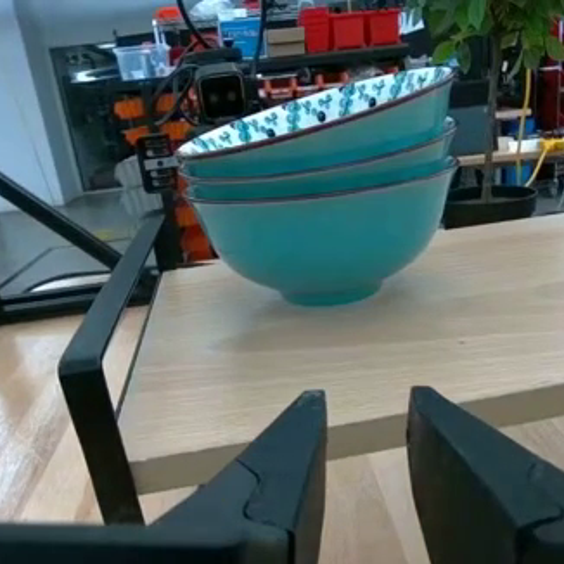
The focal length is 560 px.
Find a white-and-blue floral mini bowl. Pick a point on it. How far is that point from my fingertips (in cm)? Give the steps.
Where the fingertips would meet: at (361, 412), depth ≈ 10.9 cm
White-and-blue floral mini bowl: at (402, 165), depth ≈ 20.7 cm
Ahead = object depth − fingertip depth = 20.7 − 10.9 = 9.8 cm
Right of the fingertips ≈ 2.5 cm
Down from the fingertips ≈ -7.5 cm
Distance = √(ahead² + right² + down²) = √(9.8² + 2.5² + (-7.5)²) = 12.6 cm
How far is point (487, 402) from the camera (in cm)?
17.1
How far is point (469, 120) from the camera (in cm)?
250.5
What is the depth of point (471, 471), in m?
0.071
